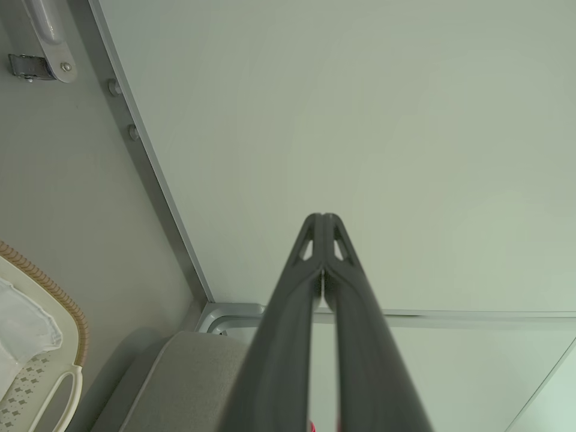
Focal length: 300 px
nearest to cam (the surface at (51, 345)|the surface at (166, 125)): The surface at (51, 345).
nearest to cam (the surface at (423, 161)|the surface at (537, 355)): The surface at (423, 161).
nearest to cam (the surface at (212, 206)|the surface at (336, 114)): The surface at (336, 114).
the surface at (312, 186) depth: 65.1 cm.
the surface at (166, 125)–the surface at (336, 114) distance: 35.2 cm.
